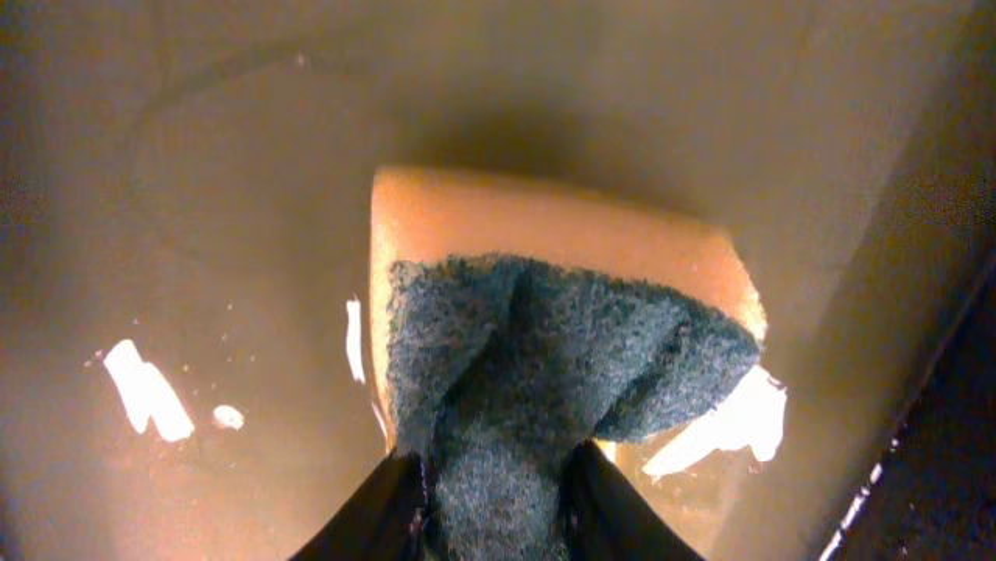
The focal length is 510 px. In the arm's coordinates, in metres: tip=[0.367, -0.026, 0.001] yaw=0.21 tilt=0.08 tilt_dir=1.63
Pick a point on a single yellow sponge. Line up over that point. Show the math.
Single yellow sponge: pixel (543, 234)
Where the gripper would land: (495, 460)
Offset right in the picture ~ 0.007 m
Offset up in the picture ~ 0.048 m
Picture right, in the arm's axes = (cos(yaw), sin(yaw)) = (cos(0.21), sin(0.21)) = (0.978, 0.208)
Picture up, in the arm's axes = (-sin(yaw), cos(yaw)) = (-0.208, 0.978)
Move = offset right * picture right + offset up * picture up = 0.007 * (0.978, 0.208) + 0.048 * (-0.208, 0.978) = (-0.003, 0.048) m
New position = tip + move = (0.367, -0.026) + (-0.003, 0.048) = (0.364, 0.022) m
Distance to move = sqrt((-0.003)**2 + 0.048**2) = 0.048 m
Lined up before moving (within 0.02 m)? 0.048 >= 0.02, so no
